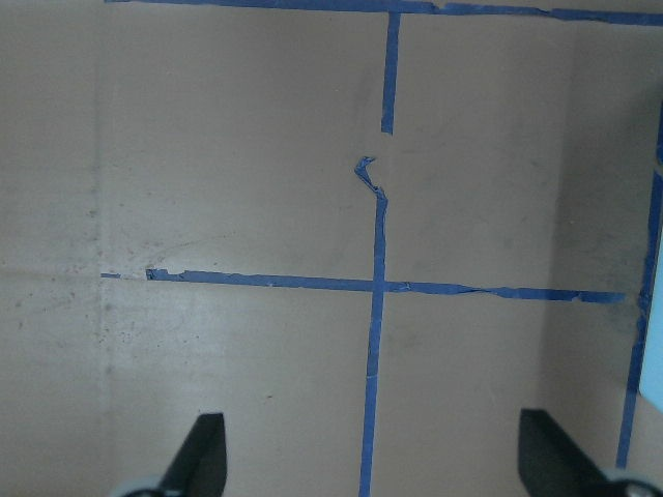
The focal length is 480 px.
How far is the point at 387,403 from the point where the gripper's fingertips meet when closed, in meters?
0.300

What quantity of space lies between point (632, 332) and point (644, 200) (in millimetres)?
120

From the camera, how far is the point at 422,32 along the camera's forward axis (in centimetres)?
40.3

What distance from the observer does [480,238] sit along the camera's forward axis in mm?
424

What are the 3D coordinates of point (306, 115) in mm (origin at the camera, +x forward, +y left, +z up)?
(413, 27, 112)

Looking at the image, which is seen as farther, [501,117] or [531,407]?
[531,407]

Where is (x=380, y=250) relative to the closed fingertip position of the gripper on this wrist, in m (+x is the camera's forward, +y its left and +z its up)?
(0.267, -0.027, 0.056)

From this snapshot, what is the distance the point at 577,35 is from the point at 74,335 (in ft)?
1.699

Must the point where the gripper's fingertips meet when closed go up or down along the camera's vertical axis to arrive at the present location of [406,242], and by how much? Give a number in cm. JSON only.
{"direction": "up", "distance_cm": 6.2}

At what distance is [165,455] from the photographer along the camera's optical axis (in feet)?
1.490

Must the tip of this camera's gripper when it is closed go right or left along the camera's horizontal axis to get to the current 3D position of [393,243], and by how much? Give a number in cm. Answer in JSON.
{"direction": "right", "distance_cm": 3.8}

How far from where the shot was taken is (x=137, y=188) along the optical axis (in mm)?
424

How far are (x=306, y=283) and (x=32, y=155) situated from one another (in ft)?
0.875

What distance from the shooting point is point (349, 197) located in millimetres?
422

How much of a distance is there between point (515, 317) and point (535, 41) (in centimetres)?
23.9

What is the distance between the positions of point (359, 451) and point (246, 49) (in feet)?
1.239

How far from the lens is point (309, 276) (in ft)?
1.414

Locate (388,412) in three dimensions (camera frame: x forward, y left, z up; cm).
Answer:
(44.5, -4.8, -15.6)

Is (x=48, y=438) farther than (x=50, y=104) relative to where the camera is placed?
Yes

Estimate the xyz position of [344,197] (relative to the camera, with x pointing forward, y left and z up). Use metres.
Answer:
(0.422, -0.006, 0.042)

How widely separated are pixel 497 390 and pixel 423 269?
0.438ft

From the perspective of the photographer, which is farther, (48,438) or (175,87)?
(48,438)

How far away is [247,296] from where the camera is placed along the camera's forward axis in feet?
1.424

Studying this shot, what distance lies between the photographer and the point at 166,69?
1.346ft

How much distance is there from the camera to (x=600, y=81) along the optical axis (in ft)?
1.332
